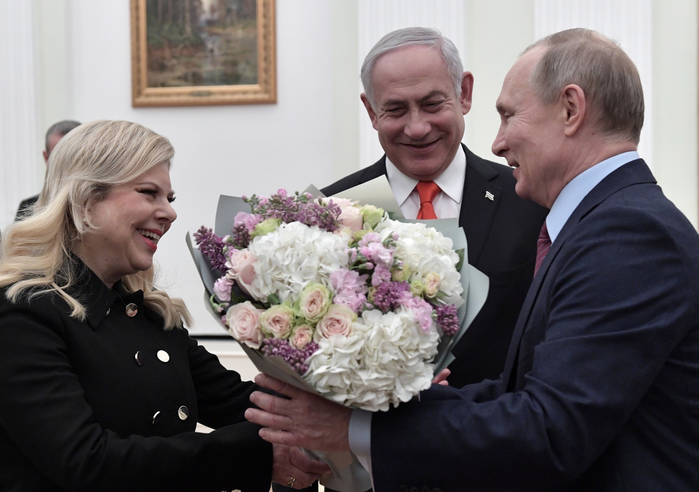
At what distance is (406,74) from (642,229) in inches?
51.5

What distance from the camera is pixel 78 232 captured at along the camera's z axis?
205cm

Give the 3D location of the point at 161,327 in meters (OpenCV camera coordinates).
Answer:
(-0.59, 0.26, 2.23)

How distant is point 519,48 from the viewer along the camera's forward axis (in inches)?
217

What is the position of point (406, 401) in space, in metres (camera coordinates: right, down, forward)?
(0.13, 0.34, 1.54)

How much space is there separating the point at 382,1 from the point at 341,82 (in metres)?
0.71

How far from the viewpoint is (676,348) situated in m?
1.51

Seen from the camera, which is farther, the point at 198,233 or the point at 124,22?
the point at 124,22

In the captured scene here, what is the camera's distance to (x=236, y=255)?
5.24ft

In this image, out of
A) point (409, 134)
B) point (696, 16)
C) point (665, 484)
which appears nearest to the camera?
point (665, 484)

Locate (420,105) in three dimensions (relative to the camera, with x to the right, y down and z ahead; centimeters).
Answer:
(26, -51, 258)

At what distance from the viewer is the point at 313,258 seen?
1530mm

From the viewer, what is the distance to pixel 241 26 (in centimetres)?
605

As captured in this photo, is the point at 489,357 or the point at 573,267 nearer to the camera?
the point at 573,267

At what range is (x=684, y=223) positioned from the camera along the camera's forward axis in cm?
153

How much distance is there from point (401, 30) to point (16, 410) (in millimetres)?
1801

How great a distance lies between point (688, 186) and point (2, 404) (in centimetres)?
509

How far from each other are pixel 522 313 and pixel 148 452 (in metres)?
1.01

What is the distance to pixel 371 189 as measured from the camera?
1932mm

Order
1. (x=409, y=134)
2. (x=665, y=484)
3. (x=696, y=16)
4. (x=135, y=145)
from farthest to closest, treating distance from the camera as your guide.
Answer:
(x=696, y=16) → (x=409, y=134) → (x=135, y=145) → (x=665, y=484)

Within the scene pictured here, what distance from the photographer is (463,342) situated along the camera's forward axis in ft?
7.81

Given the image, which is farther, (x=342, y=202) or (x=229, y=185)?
(x=229, y=185)

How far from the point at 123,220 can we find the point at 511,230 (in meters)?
1.34
